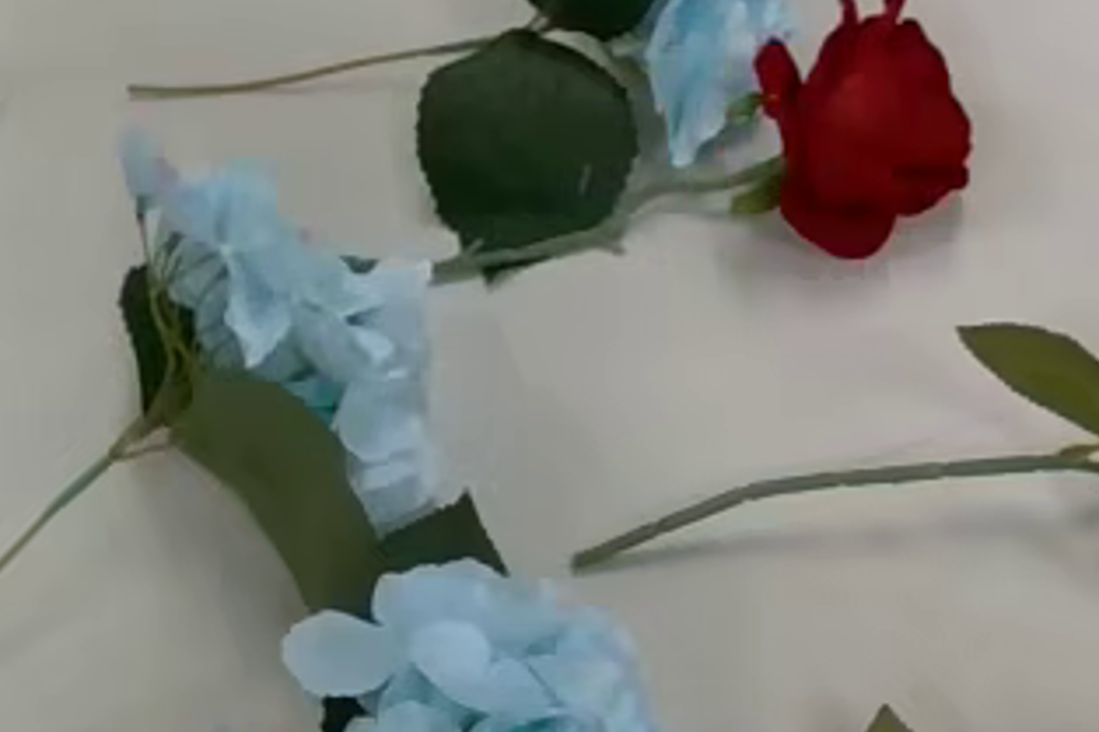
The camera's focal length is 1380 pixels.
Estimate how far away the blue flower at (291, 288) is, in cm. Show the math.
True size: about 13.6 cm
Edges: (137, 137), (424, 419)
Size in pixels = sqrt((424 - 137)^2 + (419 - 137)^2) = 402 px
Depth = focal length * true size / size in pixels = 1380 * 13.6 / 402 = 46.7 cm
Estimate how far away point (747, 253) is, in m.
0.54
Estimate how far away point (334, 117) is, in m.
0.61
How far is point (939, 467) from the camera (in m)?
0.47
